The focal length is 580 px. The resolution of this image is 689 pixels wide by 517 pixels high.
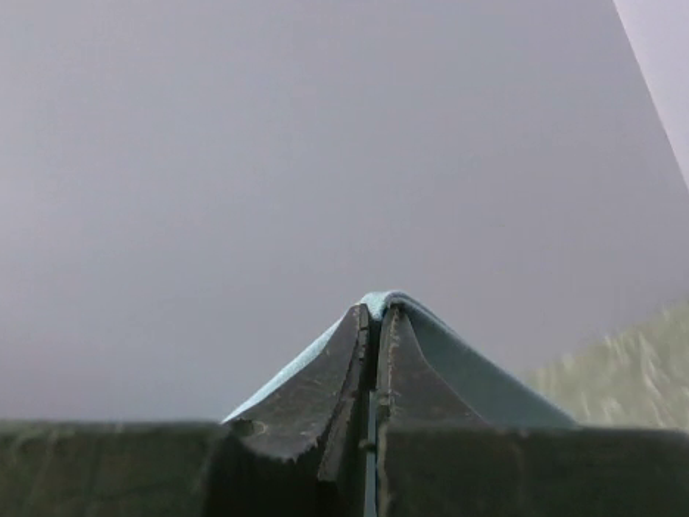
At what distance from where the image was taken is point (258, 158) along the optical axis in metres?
0.811

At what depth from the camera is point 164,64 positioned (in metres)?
0.758

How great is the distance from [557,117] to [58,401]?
3.054 ft

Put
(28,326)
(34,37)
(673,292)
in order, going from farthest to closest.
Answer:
(28,326)
(673,292)
(34,37)

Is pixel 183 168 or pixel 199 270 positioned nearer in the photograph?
pixel 183 168

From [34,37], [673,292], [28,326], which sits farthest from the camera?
[28,326]

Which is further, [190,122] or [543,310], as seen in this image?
[543,310]

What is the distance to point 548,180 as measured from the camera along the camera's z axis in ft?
2.635

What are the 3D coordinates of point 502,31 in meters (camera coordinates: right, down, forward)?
(0.201, -0.289, 0.713)

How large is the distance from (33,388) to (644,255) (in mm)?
1023

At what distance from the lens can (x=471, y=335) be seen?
931mm

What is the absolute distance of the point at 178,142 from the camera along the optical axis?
2.648 ft

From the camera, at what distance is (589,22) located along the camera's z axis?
70.2 centimetres

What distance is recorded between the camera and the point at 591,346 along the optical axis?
91.7 centimetres

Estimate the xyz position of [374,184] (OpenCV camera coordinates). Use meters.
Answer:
(0.044, -0.105, 0.820)

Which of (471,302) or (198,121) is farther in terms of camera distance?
(471,302)

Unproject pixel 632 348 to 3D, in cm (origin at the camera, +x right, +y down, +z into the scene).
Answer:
(44.7, 14.0, 86.2)

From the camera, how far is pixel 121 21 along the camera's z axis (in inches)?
29.00

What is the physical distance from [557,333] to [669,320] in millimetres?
172

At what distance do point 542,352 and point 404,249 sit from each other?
304 millimetres

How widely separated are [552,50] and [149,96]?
0.530 m

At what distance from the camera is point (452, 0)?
0.699 metres

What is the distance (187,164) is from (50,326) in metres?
0.373
